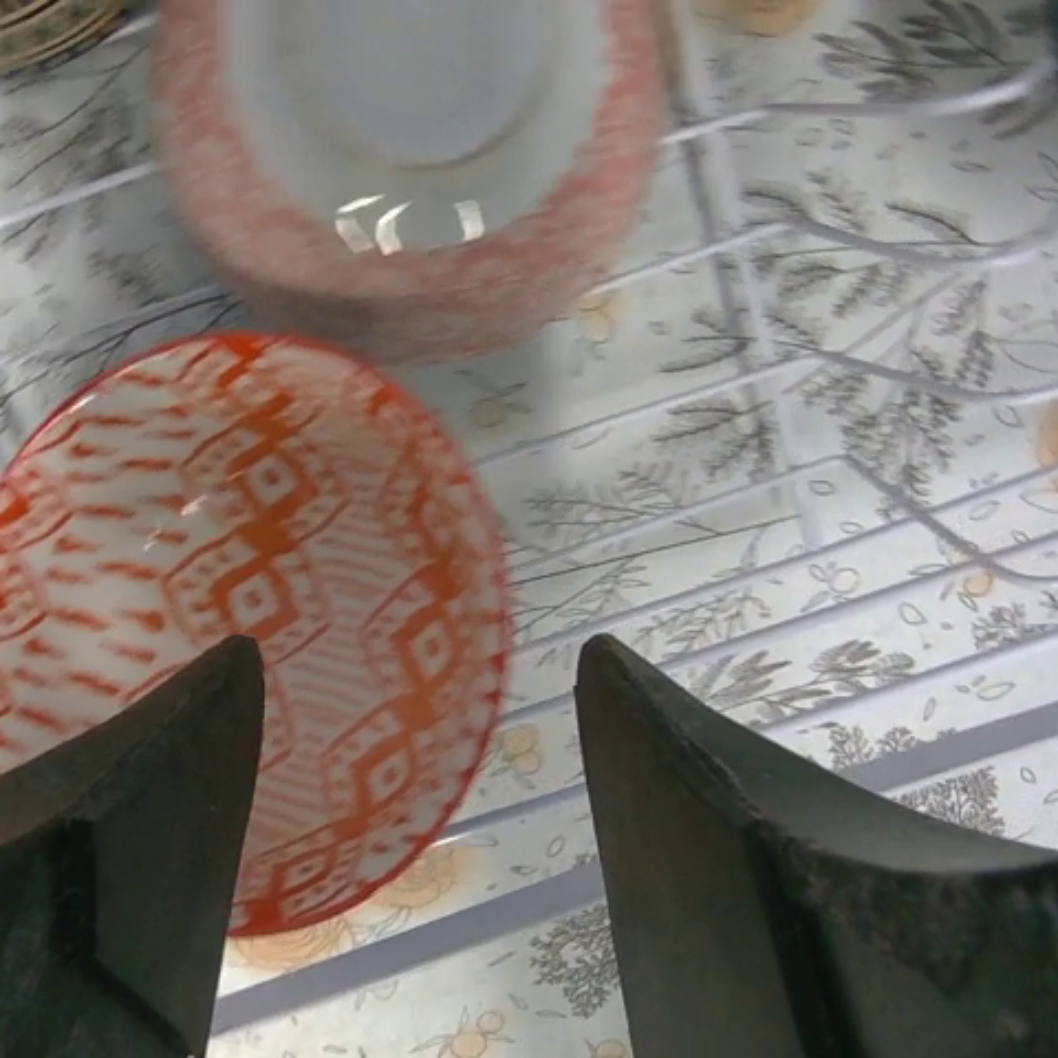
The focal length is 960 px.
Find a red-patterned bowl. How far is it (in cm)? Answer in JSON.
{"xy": [241, 494], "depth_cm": 18.9}
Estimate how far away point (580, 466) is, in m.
0.266
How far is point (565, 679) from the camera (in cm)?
28.0
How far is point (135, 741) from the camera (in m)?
0.099
